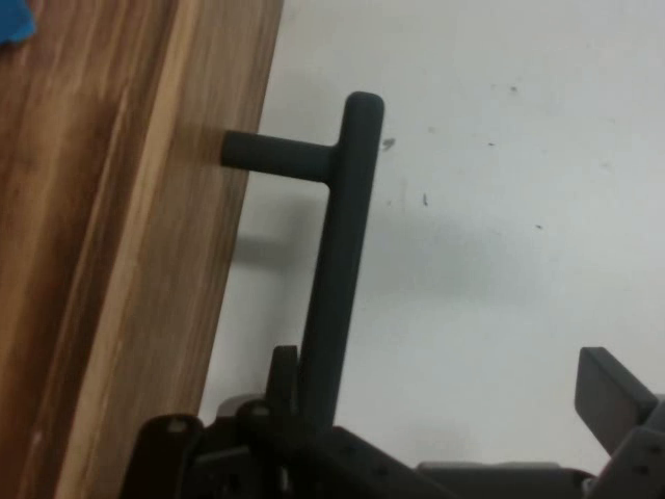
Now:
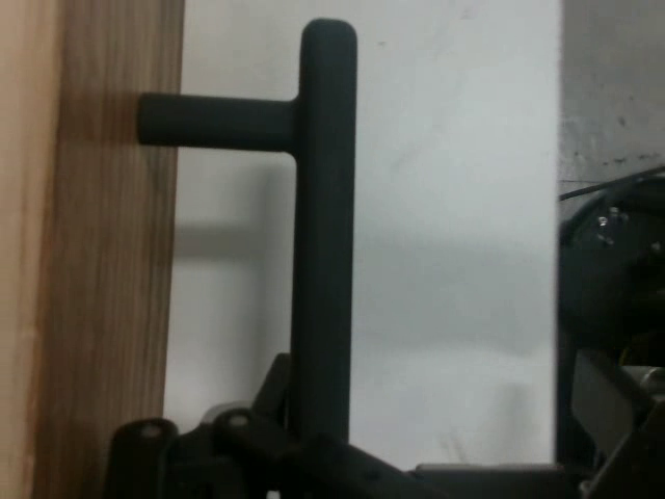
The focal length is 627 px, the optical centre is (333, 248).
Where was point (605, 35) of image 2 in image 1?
out of view
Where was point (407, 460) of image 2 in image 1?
out of view
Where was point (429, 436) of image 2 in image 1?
out of view
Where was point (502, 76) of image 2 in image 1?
out of view
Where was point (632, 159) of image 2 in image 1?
out of view
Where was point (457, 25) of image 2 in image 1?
out of view
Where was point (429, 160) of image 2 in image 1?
out of view
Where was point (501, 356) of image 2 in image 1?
out of view
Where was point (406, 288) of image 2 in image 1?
out of view
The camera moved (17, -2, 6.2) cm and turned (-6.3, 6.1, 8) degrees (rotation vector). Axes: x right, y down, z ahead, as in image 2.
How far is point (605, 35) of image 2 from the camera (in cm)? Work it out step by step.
In image 1: out of view, so can't triangulate
Depth: about 81.8 cm
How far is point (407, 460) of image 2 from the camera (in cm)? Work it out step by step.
In image 1: out of view, so can't triangulate
Depth: about 22.4 cm
